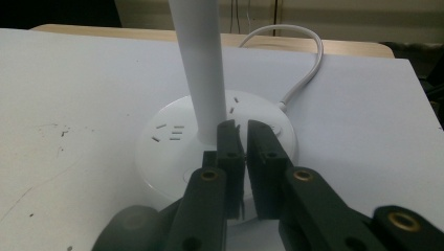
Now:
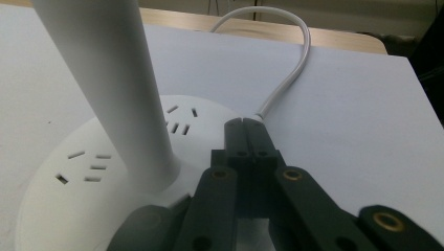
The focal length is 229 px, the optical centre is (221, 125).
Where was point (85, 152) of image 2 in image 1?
[166, 124]
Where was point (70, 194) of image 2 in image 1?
[162, 147]
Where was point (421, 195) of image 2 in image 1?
[410, 156]
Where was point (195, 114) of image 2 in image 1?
[236, 101]
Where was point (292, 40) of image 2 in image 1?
[308, 50]
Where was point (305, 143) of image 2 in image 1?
[319, 124]
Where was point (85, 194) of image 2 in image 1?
[172, 146]
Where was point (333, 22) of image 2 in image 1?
[352, 34]
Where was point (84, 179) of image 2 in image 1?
[169, 139]
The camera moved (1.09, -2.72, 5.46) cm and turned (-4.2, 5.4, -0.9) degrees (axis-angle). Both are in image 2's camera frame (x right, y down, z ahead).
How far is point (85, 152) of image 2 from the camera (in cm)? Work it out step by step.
Same point in image 1: (166, 124)
Lens distortion: small
Without the rotation = (166, 124) rotated by (4.2, -5.4, 0.9) degrees = (143, 106)
Parallax in x = 143 - 85 = 58 px
Pixels from centre = 143 - 221 = -78 px
Depth = (focal length · move right - pixels from centre · move ahead) / parallax = (229 · 1.09 - (-78) · 5.46) / 58 = (249.61 - (-425.88)) / 58 = 675.49 / 58 = 11.6 cm
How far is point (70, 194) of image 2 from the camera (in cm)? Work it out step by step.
Same point in image 1: (162, 147)
Lens distortion: small
Without the rotation = (162, 147) rotated by (4.2, -5.4, 0.9) degrees = (138, 129)
Parallax in x = 138 - 70 = 68 px
Pixels from centre = 138 - 221 = -83 px
Depth = (focal length · move right - pixels from centre · move ahead) / parallax = (229 · 1.09 - (-83) · 5.46) / 68 = (249.61 - (-453.18)) / 68 = 702.79 / 68 = 10.3 cm
